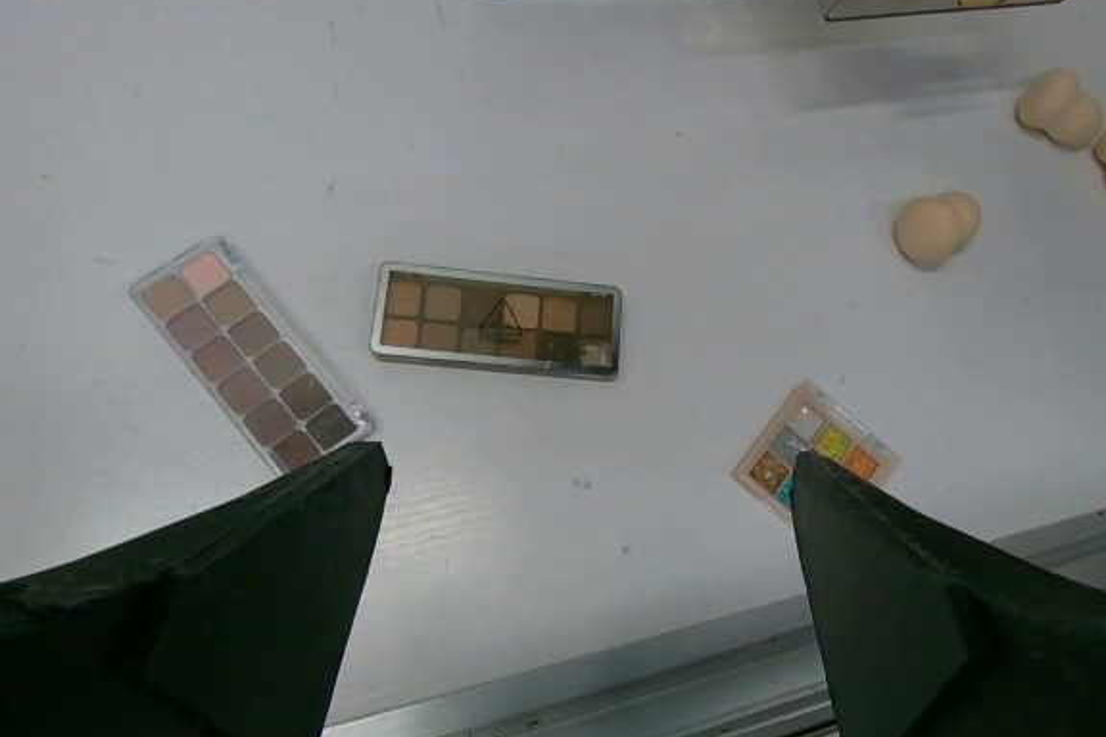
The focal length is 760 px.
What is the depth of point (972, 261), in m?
0.48
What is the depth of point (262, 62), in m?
0.42
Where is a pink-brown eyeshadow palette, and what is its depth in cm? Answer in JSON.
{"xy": [206, 306], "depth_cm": 37.7}
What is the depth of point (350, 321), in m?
0.39
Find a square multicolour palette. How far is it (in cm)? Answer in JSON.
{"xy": [813, 423], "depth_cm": 42.3}
